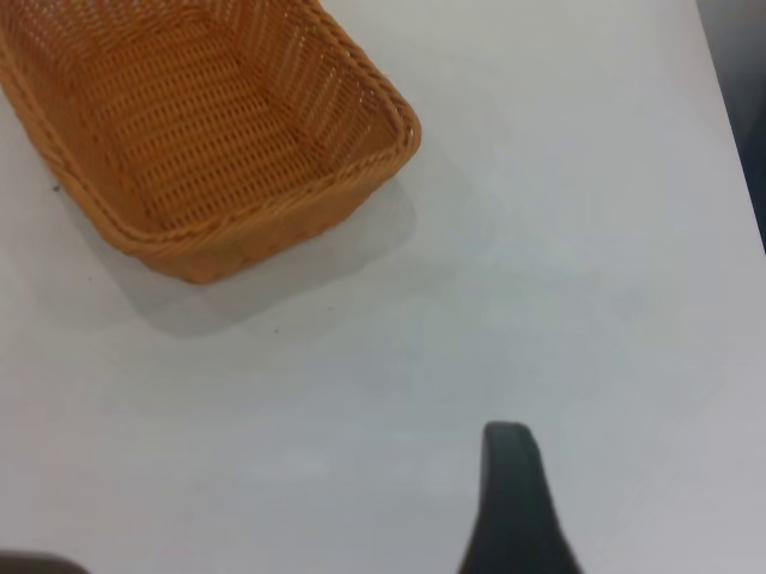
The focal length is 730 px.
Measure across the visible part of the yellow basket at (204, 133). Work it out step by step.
True span ≈ 22.2 cm
Edge pixels: (31, 141), (420, 141)
Span in pixels = 420 − 31 = 389 px
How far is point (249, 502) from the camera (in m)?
0.42
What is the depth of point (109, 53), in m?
0.56
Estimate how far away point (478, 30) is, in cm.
64.1
